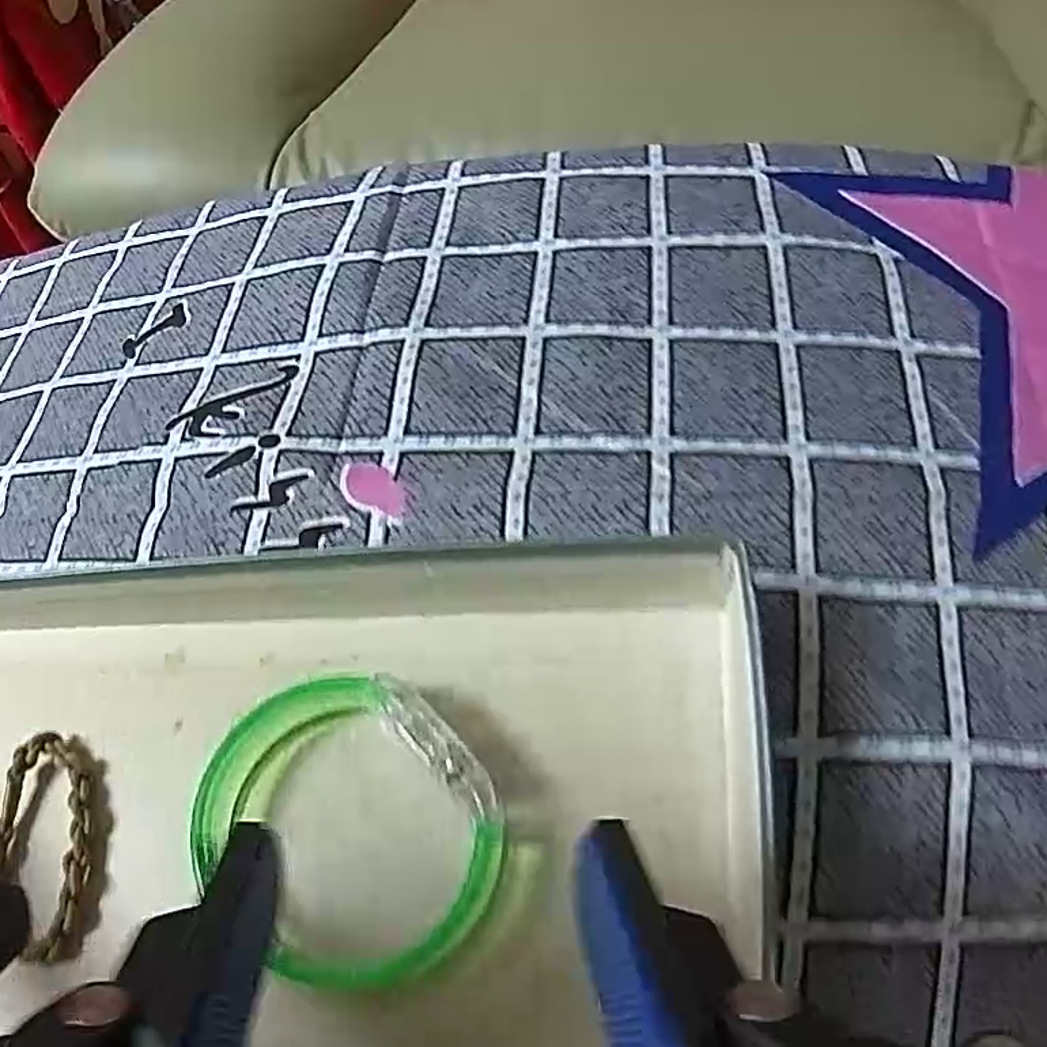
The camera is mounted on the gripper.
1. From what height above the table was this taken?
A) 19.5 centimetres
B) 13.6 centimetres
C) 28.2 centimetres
A
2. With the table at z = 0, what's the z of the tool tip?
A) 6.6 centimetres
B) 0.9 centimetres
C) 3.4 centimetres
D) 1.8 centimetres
A
